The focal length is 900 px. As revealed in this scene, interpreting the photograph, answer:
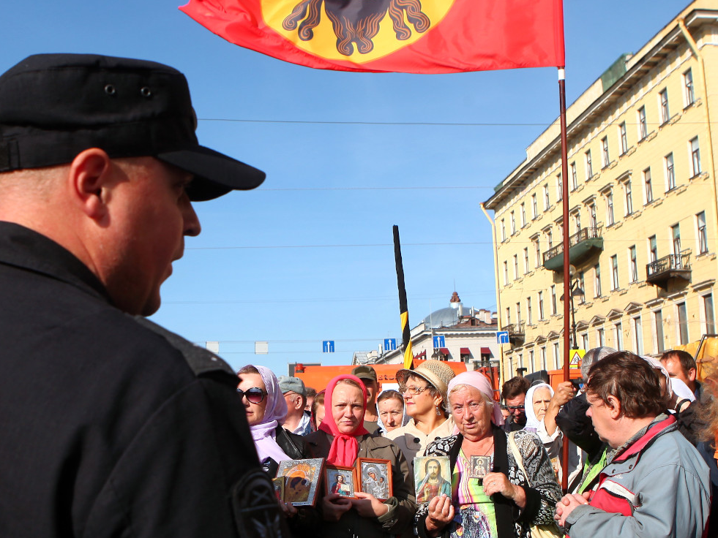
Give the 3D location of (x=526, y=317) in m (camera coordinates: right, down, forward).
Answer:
(10.20, 3.02, 55.79)

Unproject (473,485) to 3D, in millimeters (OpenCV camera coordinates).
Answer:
(612, 1166, 4825)

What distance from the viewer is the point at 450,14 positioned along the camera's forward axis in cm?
602

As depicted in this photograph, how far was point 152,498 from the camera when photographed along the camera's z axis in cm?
95

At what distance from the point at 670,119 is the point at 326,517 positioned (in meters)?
38.3

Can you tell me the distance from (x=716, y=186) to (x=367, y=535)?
114 feet

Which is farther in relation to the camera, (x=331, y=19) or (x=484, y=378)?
(x=331, y=19)

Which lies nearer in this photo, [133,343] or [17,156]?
[133,343]

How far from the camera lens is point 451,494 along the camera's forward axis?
4878 mm

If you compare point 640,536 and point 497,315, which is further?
point 497,315

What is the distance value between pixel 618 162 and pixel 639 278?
6115 millimetres

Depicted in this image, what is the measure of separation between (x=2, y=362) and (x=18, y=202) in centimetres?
32

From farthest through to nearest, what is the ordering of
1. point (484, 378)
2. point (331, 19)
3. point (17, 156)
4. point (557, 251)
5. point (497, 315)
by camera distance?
point (497, 315) → point (557, 251) → point (331, 19) → point (484, 378) → point (17, 156)

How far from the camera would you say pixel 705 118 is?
121 ft

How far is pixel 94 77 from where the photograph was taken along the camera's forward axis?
1269 millimetres

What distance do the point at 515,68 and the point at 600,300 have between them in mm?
42645

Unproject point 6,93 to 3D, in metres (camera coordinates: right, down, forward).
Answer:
(-0.50, -0.25, 1.25)

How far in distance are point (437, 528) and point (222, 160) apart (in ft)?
12.2

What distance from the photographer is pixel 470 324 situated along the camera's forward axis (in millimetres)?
64002

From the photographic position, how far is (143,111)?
130 cm

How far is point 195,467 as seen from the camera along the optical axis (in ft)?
3.19

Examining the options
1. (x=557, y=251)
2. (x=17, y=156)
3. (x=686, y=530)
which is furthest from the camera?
(x=557, y=251)

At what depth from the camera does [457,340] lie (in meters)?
59.9
